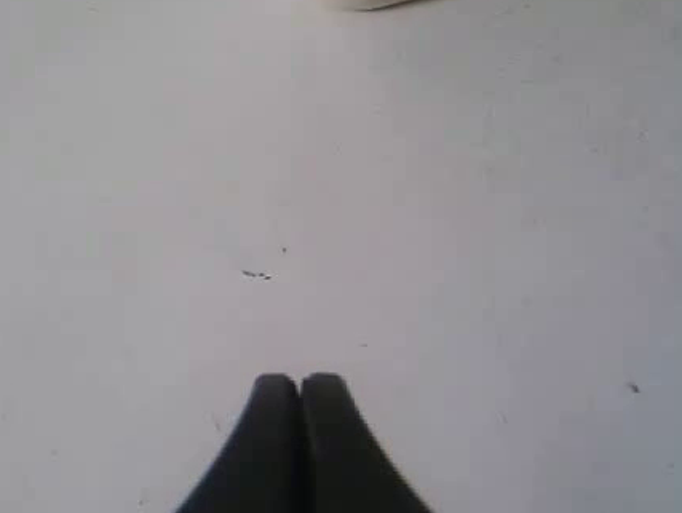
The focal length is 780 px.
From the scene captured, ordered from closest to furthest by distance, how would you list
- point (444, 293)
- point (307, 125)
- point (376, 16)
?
point (444, 293)
point (307, 125)
point (376, 16)

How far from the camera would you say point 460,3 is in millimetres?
441

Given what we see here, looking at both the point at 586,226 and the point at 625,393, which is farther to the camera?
the point at 586,226

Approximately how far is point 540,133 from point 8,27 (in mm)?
417

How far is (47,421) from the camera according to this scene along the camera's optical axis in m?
0.299

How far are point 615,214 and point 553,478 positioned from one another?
0.113m

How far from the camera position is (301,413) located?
10.3 centimetres

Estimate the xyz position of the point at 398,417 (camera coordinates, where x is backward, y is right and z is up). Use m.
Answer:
(-0.268, 0.019, -0.054)

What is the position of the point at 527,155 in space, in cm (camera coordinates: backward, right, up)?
(-34.3, 8.0, 4.3)

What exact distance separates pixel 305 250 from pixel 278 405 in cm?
22.9

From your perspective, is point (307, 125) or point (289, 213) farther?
point (307, 125)

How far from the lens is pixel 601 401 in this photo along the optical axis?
256 mm

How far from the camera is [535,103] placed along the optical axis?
0.367m

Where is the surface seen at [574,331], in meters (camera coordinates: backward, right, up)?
(-0.276, 0.079, -0.025)

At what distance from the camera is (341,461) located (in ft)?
0.298

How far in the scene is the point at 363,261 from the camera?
32.1 cm

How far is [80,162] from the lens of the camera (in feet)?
1.379

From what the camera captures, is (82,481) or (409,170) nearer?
(82,481)

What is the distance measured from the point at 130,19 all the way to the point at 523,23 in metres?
0.269

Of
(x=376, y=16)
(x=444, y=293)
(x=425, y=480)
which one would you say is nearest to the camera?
(x=425, y=480)

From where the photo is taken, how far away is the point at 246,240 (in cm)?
34.5

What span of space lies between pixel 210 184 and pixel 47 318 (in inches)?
3.88

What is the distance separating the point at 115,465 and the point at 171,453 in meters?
0.021
